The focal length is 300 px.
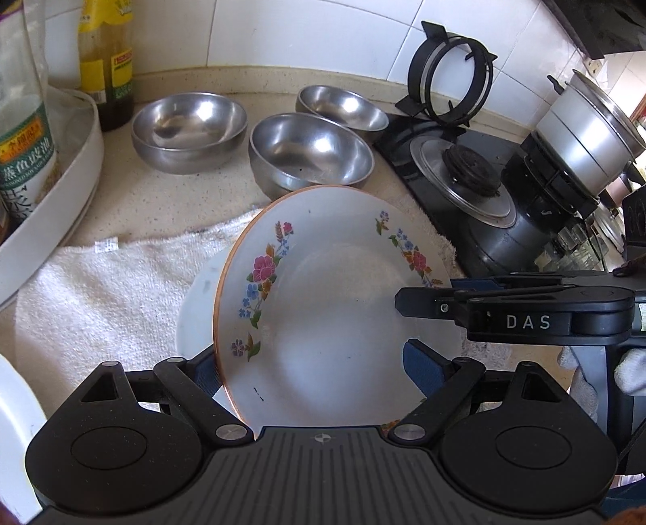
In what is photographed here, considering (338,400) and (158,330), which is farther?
(158,330)

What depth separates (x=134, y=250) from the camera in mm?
202

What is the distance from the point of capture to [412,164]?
15.02 inches

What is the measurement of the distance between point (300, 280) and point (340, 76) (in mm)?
429

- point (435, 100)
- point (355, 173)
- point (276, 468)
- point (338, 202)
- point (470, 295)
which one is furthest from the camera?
point (435, 100)

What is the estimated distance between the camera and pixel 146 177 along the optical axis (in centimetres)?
25.1

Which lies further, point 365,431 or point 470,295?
point 470,295

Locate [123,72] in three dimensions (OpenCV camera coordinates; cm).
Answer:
(-22.7, -22.6, 22.9)

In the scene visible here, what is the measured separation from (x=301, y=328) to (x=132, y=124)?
242 millimetres

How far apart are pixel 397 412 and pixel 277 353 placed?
0.080m

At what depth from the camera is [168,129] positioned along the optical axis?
248 millimetres

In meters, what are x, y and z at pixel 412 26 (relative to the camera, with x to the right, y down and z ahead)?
(0.156, -0.429, 0.378)

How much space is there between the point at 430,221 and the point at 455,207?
6.2 cm

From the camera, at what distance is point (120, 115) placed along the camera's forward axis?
27.0 centimetres

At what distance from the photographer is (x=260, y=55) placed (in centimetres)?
35.4

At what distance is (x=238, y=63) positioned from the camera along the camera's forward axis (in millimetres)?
352

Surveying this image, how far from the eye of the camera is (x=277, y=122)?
25.8 cm
